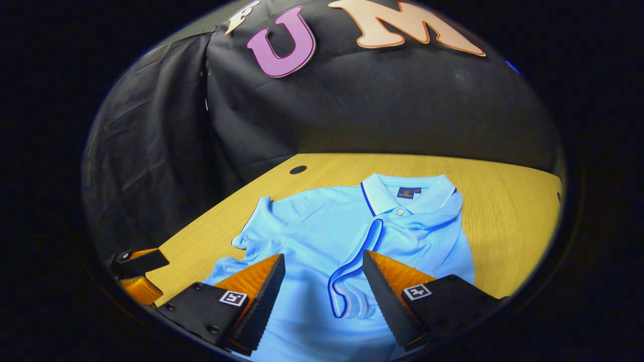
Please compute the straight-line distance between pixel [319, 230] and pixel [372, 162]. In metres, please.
0.269
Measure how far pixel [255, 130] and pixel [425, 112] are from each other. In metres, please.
0.593
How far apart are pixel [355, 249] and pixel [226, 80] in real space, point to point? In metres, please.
0.791
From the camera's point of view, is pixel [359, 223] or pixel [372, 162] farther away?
pixel [372, 162]
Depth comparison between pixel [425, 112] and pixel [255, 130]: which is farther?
pixel [255, 130]
